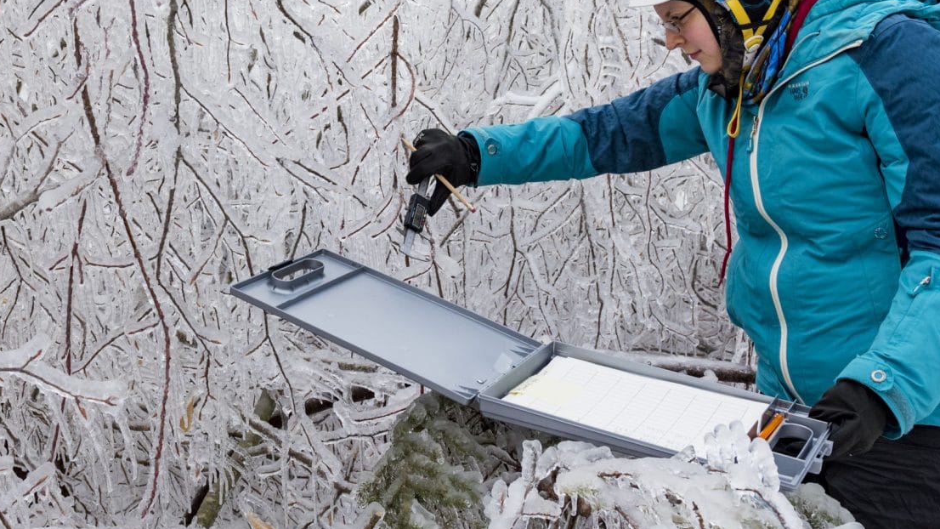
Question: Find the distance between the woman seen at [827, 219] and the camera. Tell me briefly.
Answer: I'd say 148 cm.

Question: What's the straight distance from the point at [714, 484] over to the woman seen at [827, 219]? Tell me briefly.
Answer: I'd say 60 cm.

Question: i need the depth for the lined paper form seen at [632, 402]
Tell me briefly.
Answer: 129 cm from the camera.

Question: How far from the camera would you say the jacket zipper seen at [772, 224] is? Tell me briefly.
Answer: The camera is 155 cm from the jacket zipper seen at [772, 224].

